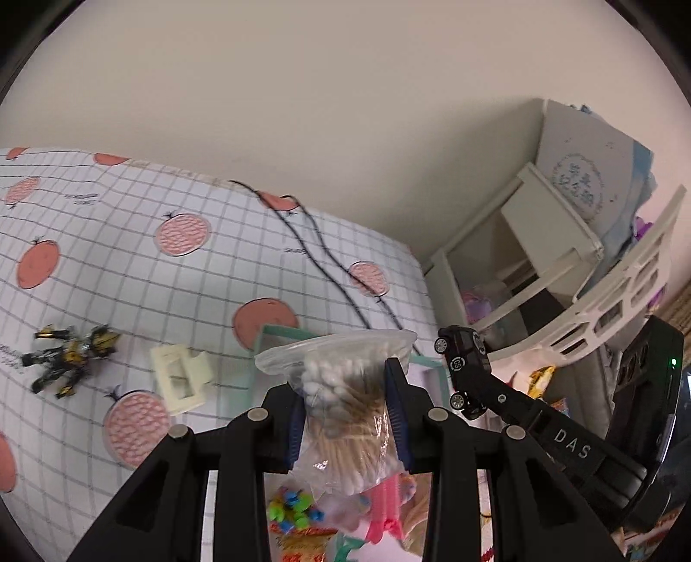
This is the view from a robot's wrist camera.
<question>Is the camera closer to the surface at x=511, y=179 than to the cream clip located at x=182, y=381? Yes or no?</question>
<answer>No.</answer>
<question>Say the depth of the toy car located at x=459, y=364. Measure in cm.</question>
<answer>18.0 cm.</answer>
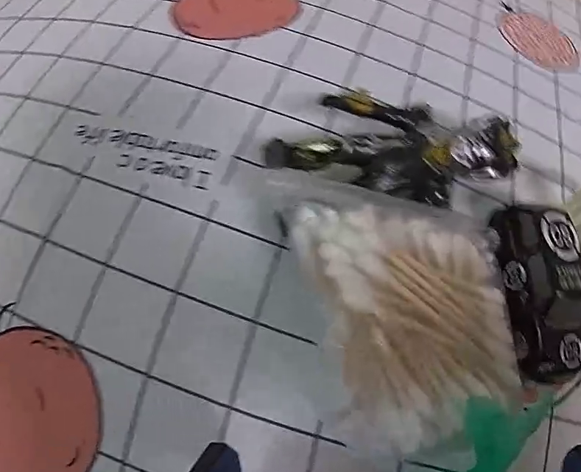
<question>Is the camera closer to the surface at x=476, y=82 than to the surface at x=568, y=336? Yes or no?</question>
<answer>No.</answer>
<question>Say the depth of the black toy car located at x=547, y=291. Measure in cm.</question>
<answer>13.6 cm.</answer>
